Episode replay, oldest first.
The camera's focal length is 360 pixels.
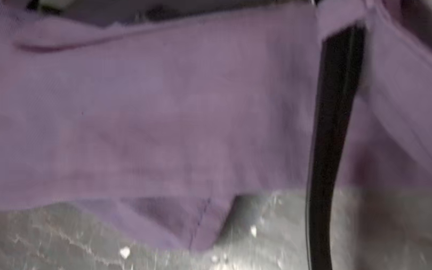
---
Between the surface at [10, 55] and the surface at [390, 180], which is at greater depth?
the surface at [10, 55]
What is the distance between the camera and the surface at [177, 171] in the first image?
approx. 202 mm
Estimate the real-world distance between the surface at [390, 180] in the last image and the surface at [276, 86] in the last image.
approx. 71 mm
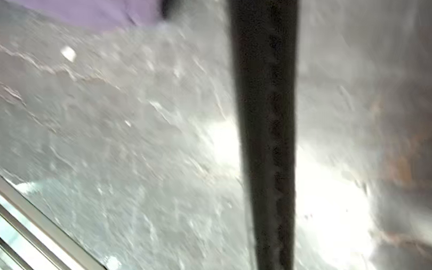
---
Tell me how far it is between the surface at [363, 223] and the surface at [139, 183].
approx. 130 mm
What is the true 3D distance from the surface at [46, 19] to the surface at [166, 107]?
approx. 97 mm
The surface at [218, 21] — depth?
approx. 170 mm
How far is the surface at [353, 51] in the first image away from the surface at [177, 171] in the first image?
approx. 110 mm
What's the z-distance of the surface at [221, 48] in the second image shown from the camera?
approx. 171 mm
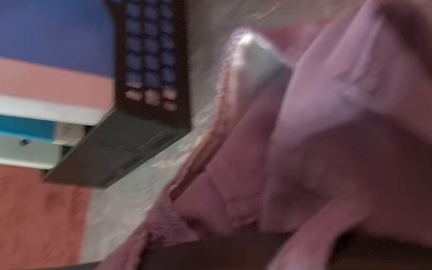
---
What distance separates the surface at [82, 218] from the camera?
approx. 737 mm
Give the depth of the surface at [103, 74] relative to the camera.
approx. 425 mm
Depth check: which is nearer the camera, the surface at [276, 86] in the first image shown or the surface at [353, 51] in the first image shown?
the surface at [353, 51] in the first image shown
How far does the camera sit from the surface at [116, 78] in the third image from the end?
approx. 223 mm
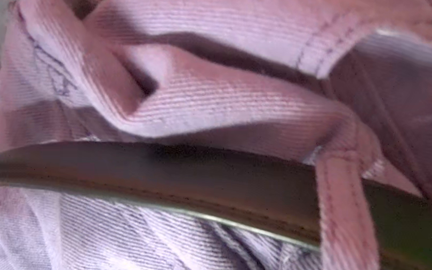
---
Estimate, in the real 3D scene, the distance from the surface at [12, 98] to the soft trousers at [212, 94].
approx. 99 mm
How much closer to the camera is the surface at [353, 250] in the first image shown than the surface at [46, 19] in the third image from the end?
72 mm
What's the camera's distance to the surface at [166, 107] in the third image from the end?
approx. 195 mm
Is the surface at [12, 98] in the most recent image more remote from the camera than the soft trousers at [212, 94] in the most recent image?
yes
